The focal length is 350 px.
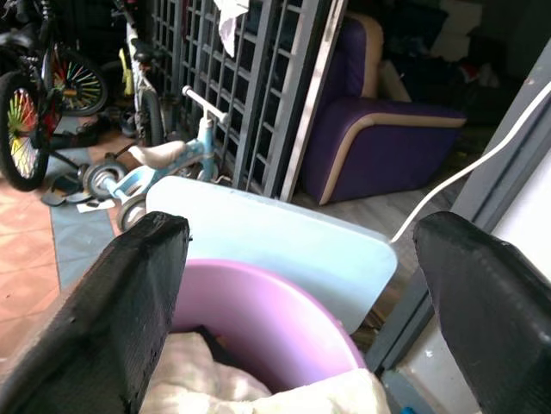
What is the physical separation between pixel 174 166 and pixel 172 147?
0.08 meters

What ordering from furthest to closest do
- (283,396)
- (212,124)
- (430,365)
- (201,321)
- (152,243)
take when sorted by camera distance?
(212,124)
(430,365)
(201,321)
(283,396)
(152,243)

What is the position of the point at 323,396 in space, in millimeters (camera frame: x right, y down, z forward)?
(48, 193, 349)

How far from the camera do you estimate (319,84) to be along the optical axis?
4.066 ft

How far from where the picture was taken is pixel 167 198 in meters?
0.52

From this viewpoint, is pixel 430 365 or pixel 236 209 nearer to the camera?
pixel 236 209

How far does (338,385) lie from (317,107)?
1.11 m

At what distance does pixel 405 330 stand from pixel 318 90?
83.9cm

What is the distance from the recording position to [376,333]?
1.05 m

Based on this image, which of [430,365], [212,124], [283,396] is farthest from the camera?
[212,124]

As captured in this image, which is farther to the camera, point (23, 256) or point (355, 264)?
point (23, 256)

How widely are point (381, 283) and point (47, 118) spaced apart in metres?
1.48

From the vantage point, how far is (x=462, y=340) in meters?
0.08

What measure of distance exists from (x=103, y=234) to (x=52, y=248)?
6.48 inches

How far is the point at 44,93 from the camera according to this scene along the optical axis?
1398mm

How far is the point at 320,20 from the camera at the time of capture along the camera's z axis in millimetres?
1124

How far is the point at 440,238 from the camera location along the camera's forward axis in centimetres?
8.9

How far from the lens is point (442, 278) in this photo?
0.292 feet

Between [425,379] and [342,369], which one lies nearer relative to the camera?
[342,369]

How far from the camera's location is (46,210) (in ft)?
4.29

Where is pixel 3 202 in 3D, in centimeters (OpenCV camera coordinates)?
(-102.3, -0.9, 129.7)

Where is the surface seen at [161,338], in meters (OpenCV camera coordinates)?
(-0.028, 0.033, 0.085)

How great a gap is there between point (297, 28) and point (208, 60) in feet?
2.09
